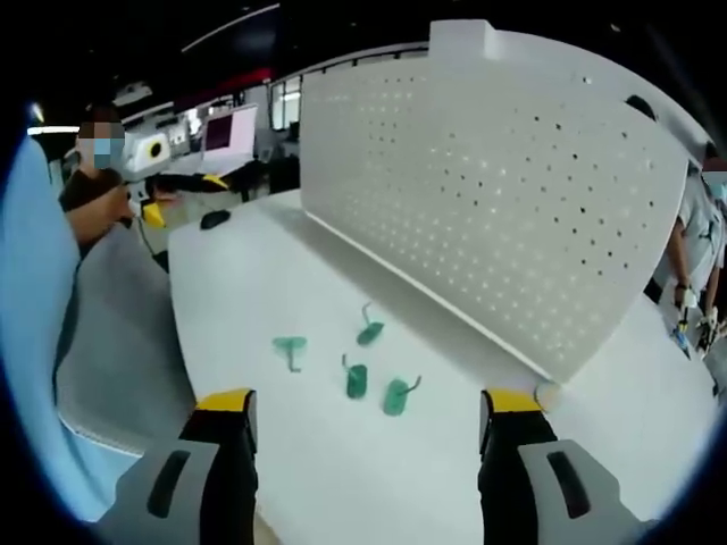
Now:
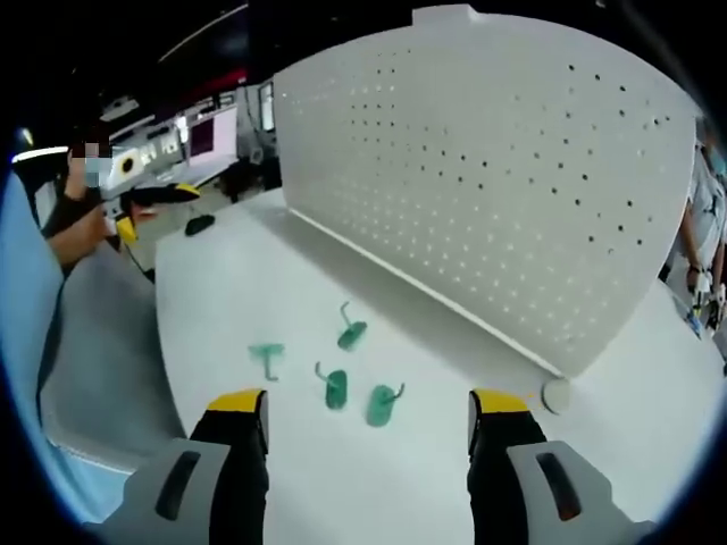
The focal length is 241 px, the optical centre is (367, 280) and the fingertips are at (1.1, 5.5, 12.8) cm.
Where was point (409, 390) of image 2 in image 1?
[423, 383]
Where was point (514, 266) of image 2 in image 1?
[515, 280]
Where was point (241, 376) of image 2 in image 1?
[262, 367]
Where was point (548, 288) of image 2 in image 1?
[544, 302]
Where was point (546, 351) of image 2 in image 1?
[540, 357]
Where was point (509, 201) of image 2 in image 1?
[511, 223]
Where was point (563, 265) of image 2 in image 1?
[558, 282]
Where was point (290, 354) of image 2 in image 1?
[311, 348]
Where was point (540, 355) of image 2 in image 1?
[534, 361]
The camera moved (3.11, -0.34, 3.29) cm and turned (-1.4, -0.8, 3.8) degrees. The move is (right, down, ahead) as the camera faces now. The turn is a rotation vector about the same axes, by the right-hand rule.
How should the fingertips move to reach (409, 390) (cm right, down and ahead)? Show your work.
In image 1: (423, 383)
Lens distortion: too large to triangulate
Depth ≈ 23.8 cm
Right of the camera ≈ 4.5 cm
Down from the camera ≈ 11.9 cm
From the fingertips = (right, down, depth) − fingertips = (4.5, 11.9, 23.8) − (1.1, 5.5, 12.8) = (3.4, 6.4, 11.0) cm
Would the fingertips close on that exact spot? no
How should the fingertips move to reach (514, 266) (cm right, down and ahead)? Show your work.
In image 1: (515, 280)
Lens distortion: too large to triangulate
Depth ≈ 23.2 cm
Right of the camera ≈ 16.3 cm
Down from the camera ≈ -1.6 cm
From the fingertips = (right, down, depth) − fingertips = (16.3, -1.6, 23.2) − (1.1, 5.5, 12.8) = (15.2, -7.1, 10.4) cm
Would the fingertips close on that exact spot? no
